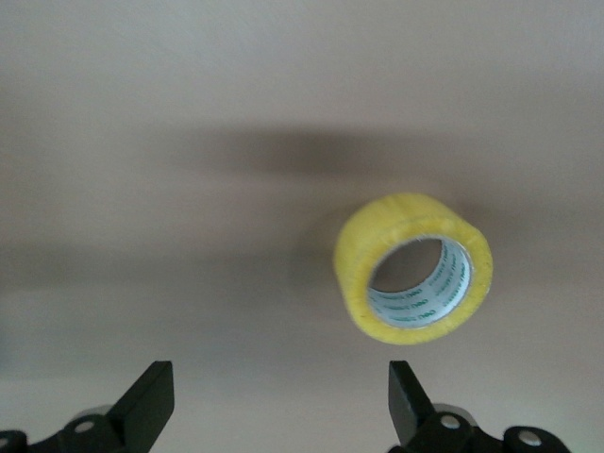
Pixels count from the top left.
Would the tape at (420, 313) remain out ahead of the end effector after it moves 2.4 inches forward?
yep
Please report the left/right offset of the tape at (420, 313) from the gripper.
right by 102 millimetres
